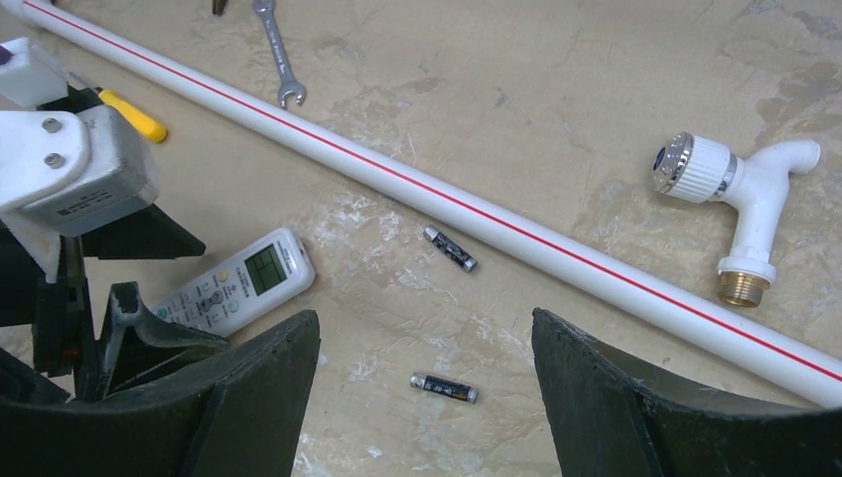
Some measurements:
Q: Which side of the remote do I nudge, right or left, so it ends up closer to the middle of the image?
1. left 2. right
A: 1.
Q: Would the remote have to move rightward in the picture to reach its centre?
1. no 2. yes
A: 2.
